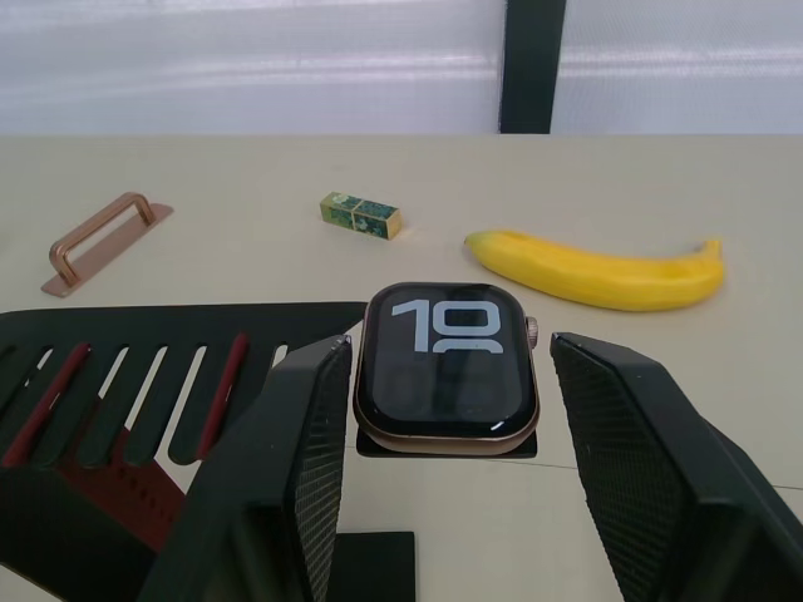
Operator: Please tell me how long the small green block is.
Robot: 7.7 centimetres
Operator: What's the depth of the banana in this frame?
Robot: 33.6 centimetres
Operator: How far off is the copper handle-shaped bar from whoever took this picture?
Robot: 44.4 centimetres
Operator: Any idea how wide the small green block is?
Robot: 2.8 centimetres
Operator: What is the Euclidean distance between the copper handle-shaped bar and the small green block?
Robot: 24.0 centimetres
